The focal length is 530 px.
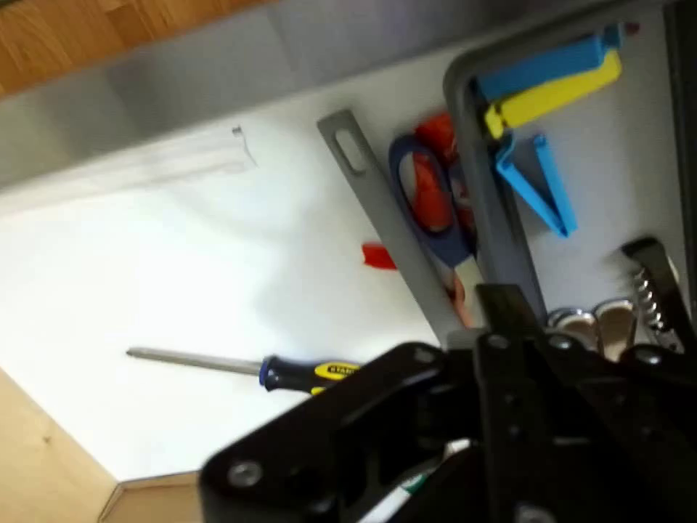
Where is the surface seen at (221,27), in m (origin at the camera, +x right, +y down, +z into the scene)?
(-0.046, -0.085, 0.200)

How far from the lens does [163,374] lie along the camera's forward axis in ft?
1.095

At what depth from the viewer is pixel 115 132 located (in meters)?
0.236

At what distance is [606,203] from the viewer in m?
0.213

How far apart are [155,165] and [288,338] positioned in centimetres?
11.2

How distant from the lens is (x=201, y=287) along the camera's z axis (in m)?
0.284

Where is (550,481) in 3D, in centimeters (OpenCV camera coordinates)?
(2.9, 3.1, 7.3)

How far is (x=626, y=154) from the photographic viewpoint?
0.200 metres

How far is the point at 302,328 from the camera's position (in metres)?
0.290

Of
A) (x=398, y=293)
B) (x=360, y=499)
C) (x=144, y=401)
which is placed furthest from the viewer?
(x=144, y=401)

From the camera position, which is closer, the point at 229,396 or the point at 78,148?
the point at 78,148

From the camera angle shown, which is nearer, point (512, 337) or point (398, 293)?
point (512, 337)

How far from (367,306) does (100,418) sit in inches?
8.50

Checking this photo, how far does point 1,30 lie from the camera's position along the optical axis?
1.030 m

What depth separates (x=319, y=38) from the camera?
0.195 meters

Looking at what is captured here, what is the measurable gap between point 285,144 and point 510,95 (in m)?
0.094

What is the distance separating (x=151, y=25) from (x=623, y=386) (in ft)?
3.488

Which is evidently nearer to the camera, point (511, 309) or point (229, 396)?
point (511, 309)

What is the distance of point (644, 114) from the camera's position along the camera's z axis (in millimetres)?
191

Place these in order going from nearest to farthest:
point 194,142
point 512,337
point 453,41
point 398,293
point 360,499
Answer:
point 360,499 < point 512,337 < point 453,41 < point 194,142 < point 398,293

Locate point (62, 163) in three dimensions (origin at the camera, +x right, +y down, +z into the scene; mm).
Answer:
(-126, -44, 250)

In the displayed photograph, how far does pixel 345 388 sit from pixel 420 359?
0.062ft

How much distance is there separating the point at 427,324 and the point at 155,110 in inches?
6.26
